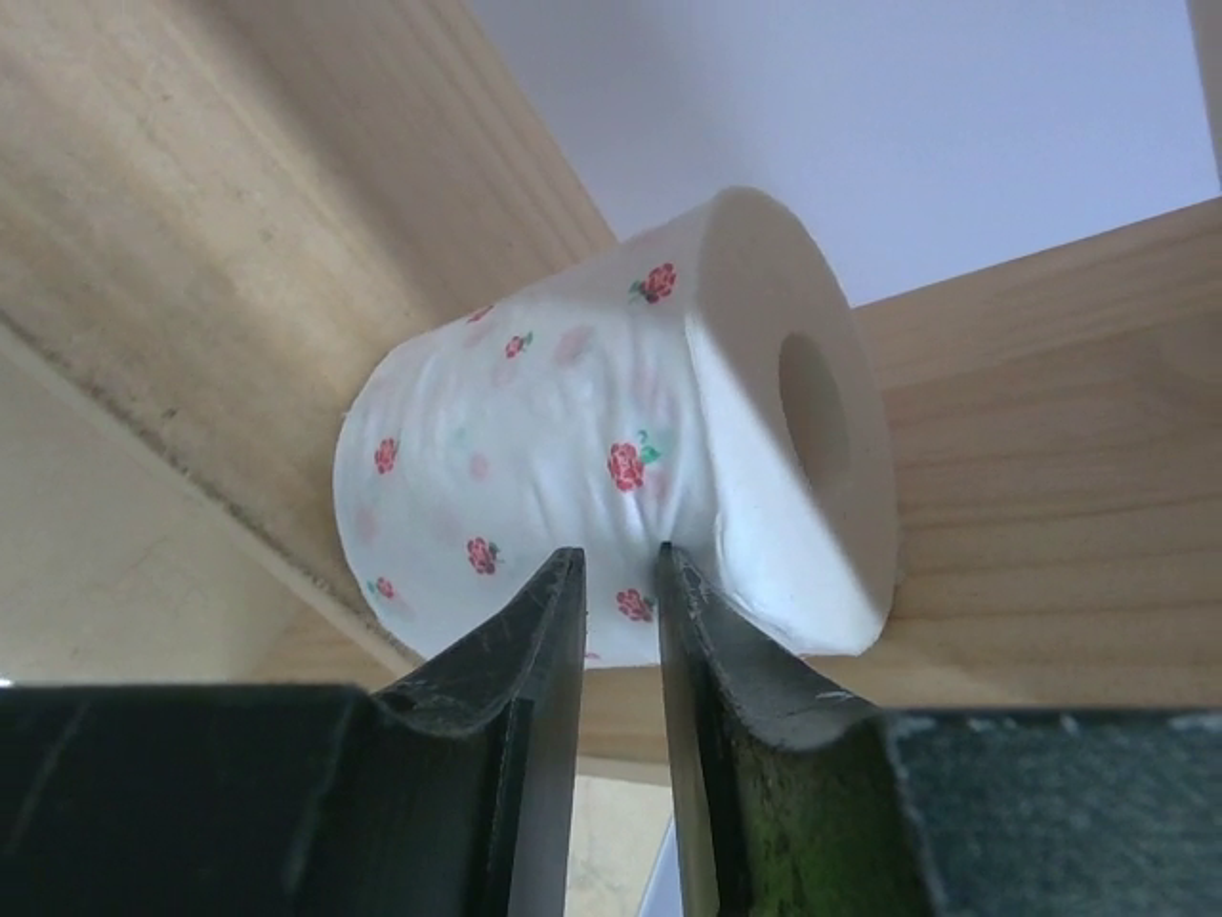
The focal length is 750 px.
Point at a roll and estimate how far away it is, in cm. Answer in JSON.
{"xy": [676, 390], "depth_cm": 14.3}
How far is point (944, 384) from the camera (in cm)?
24.4
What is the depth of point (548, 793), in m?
0.089
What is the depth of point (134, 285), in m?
0.174
